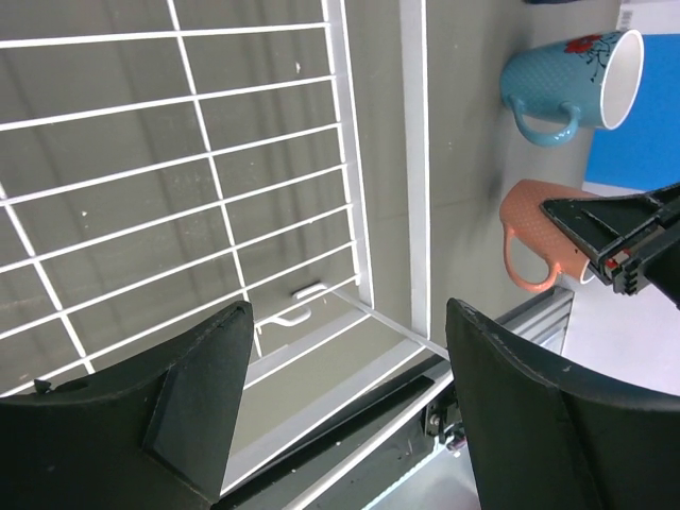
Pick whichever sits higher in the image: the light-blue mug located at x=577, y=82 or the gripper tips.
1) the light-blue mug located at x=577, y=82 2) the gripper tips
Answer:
1)
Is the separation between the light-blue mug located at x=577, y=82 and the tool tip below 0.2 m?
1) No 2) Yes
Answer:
1)
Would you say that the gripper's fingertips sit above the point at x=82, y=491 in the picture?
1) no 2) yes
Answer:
2)
